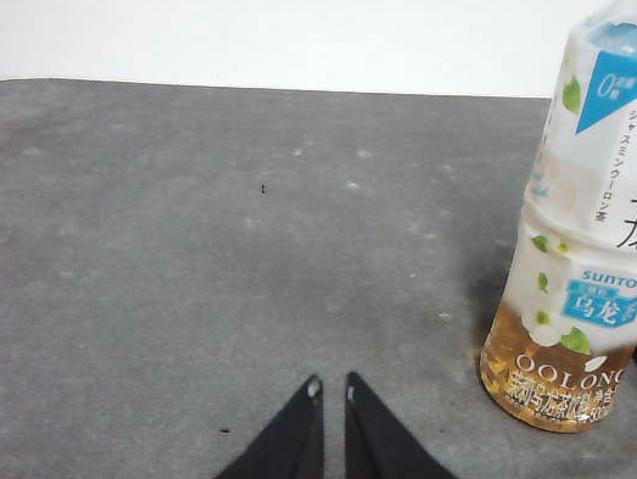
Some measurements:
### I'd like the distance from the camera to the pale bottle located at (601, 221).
about 19.9 cm

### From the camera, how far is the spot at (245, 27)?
about 65.2 cm

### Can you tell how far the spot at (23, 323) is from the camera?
about 31.3 cm

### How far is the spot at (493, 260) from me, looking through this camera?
about 38.5 cm

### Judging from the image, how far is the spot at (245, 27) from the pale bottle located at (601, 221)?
about 54.4 cm

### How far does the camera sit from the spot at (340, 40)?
about 66.4 cm

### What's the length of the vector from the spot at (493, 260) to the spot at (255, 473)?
about 33.2 cm

